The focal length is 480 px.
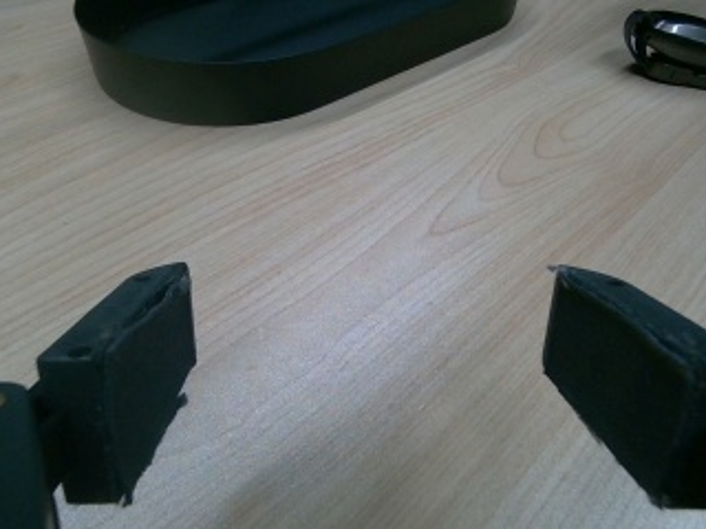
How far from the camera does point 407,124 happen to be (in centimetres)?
23.7

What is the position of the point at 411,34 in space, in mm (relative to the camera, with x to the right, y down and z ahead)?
(31, -125, 259)

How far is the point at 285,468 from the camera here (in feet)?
0.411

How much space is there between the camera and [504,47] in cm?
30.3

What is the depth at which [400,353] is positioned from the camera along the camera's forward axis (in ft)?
0.497

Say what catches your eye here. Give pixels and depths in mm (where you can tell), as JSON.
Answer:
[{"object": "fob", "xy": [704, 42], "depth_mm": 265}, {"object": "tray", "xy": [287, 56]}]

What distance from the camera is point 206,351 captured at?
0.147 m

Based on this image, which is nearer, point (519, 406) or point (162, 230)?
point (519, 406)

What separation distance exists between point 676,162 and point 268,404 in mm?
218

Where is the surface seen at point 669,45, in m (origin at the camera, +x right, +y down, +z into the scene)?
(0.170, -0.118, 0.267)

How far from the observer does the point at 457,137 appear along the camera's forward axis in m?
0.232

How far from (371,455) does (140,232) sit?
0.388 feet

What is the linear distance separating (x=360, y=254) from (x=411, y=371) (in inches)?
1.96

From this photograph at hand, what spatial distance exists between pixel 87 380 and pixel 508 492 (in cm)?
10.9

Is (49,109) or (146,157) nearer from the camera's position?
(146,157)

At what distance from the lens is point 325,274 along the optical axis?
0.559ft

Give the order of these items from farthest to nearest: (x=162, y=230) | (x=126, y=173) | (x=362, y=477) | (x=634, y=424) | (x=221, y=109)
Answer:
(x=221, y=109), (x=126, y=173), (x=162, y=230), (x=362, y=477), (x=634, y=424)

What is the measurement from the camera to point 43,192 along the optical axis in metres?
0.190
